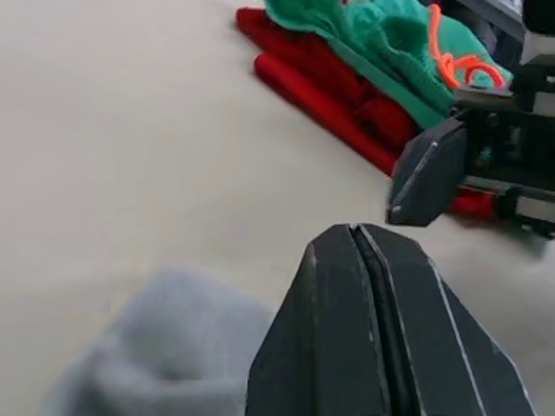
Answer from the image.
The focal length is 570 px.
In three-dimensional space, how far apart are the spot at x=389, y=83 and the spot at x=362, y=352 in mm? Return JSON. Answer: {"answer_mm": 323}
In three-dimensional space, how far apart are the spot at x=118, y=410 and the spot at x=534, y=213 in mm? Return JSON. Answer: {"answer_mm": 156}
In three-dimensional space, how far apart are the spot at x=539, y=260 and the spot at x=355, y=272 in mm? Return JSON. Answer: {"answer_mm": 307}
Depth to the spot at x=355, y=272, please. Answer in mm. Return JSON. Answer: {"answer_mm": 76}
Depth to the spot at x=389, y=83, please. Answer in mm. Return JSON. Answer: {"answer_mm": 365}
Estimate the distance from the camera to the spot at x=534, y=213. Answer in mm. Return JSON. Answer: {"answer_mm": 203}
